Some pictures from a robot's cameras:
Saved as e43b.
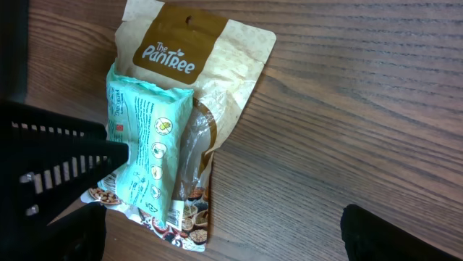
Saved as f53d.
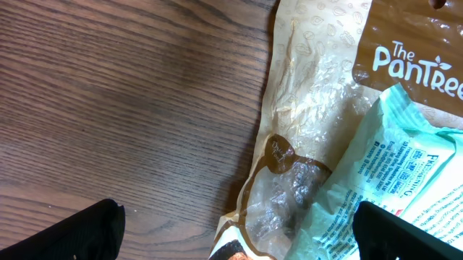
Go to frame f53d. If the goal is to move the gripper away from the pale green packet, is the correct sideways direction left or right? left
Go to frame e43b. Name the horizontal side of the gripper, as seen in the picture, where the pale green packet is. left
